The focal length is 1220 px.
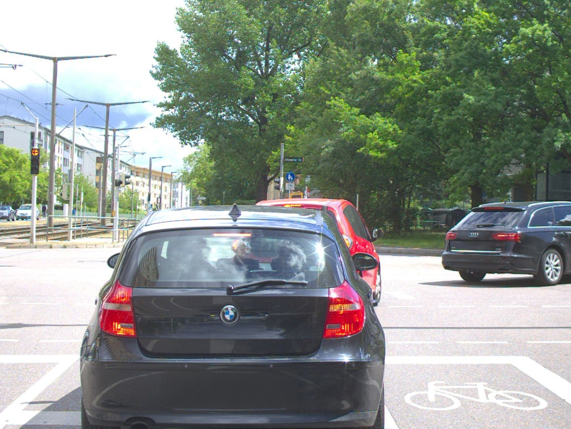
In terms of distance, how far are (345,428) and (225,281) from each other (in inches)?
42.9

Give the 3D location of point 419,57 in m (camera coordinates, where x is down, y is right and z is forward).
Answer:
(-6.50, 5.60, 51.19)

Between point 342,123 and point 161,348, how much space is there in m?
49.9

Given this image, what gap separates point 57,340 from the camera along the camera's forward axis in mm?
12437

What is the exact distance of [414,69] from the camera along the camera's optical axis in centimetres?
5133

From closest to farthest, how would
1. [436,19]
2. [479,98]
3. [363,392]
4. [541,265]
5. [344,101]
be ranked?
[363,392] → [541,265] → [479,98] → [436,19] → [344,101]

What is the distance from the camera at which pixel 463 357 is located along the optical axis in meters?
11.4

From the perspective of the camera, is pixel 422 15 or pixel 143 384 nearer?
pixel 143 384

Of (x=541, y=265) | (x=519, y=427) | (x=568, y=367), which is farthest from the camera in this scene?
(x=541, y=265)

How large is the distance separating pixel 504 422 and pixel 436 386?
1.47 metres

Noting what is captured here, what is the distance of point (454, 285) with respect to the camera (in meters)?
21.2

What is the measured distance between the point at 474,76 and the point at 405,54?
991 cm

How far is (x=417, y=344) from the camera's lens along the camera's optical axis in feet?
40.7

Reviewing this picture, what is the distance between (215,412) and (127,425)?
499 mm

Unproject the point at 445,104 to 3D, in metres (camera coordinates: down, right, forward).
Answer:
(-4.37, 6.42, 48.98)

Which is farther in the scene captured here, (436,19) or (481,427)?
(436,19)

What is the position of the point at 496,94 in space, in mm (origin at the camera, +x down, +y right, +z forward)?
(-3998, 7110, 41146)

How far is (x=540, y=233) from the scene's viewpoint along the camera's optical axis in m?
20.9

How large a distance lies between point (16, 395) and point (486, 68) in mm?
36017

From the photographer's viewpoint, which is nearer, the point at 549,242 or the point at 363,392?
the point at 363,392

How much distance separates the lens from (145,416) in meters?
6.25

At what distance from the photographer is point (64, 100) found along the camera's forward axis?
6774 centimetres

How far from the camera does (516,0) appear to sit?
46657 mm
